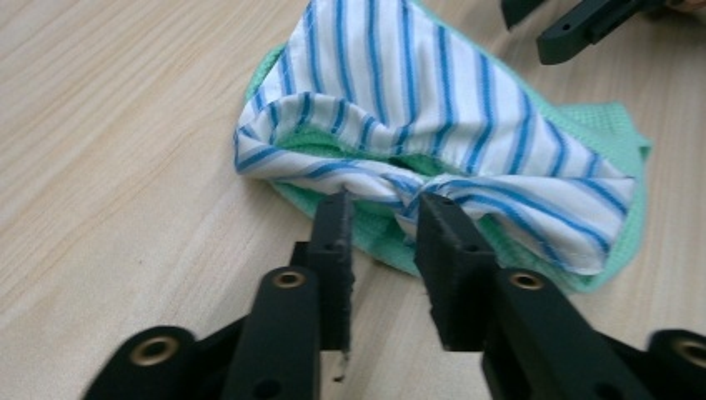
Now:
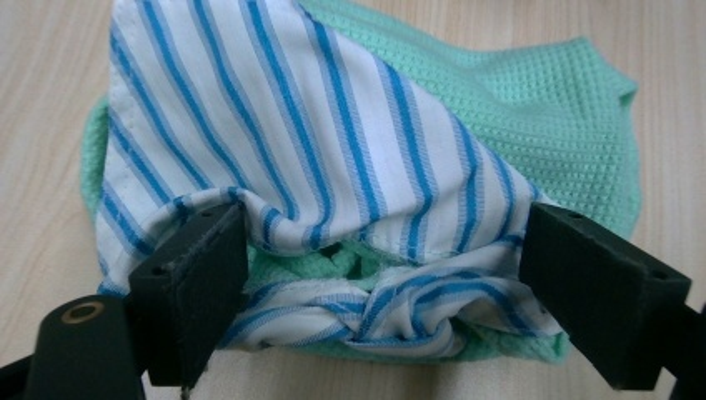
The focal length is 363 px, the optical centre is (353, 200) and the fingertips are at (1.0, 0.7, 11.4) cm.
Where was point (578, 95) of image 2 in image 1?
[612, 135]
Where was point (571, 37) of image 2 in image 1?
[609, 100]
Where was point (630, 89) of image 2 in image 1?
[648, 144]
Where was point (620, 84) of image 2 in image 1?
[641, 140]
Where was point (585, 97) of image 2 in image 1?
[616, 138]
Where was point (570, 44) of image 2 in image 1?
[607, 104]
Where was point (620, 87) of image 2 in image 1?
[641, 141]
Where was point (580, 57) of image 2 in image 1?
[614, 113]
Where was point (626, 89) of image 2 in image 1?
[645, 143]
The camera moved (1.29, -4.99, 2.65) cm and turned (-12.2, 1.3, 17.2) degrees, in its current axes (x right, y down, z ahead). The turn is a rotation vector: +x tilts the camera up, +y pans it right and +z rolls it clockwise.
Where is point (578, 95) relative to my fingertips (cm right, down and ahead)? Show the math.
In image 1: (612, 135)
Lens distortion: small
Corrected for the turn = (612, 135) rotated by (12.2, -1.3, -17.2) degrees = (577, -27)
Shift in y = -27 − 95 = -122 px
Pixels from centre = -27 − 200 = -227 px
Depth = (focal length × move down − pixels from centre × move ahead) / shift = (363 × (-4.99) − (-227) × 2.65) / (-122) = (-1811.37 − (-601.55)) / (-122) = -1209.82 / (-122) = 9.9 cm
Right of the camera = (x − centre x) × depth / focal length = (578 − 353) × 9.9 / 363 = 6.1 cm
Down from the camera = (y − centre y) × depth / focal length = (95 − 200) × 9.9 / 363 = -2.9 cm
From the fingertips = (right, down, depth) − fingertips = (6.1, -2.9, 9.9) − (1.0, 0.7, 11.4) = (5.1, -3.6, -1.5) cm
Between the fingers? no
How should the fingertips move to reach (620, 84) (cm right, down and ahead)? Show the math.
In image 1: (641, 140)
Lens distortion: small
Corrected for the turn = (641, 140) rotated by (12.2, -1.3, -17.2) degrees = (608, -31)
Shift in y = -31 − 84 = -115 px
Pixels from centre = -31 − 200 = -231 px
Depth = (focal length × move down − pixels from centre × move ahead) / shift = (363 × (-4.99) − (-231) × 2.65) / (-115) = (-1811.37 − (-612.15)) / (-115) = -1199.22 / (-115) = 10.4 cm
Right of the camera ≈ 7.8 cm
Down from the camera ≈ -3.4 cm
From the fingertips = (right, down, depth) − fingertips = (7.8, -3.4, 10.4) − (1.0, 0.7, 11.4) = (6.8, -4.1, -1.0) cm
Between the fingers? no
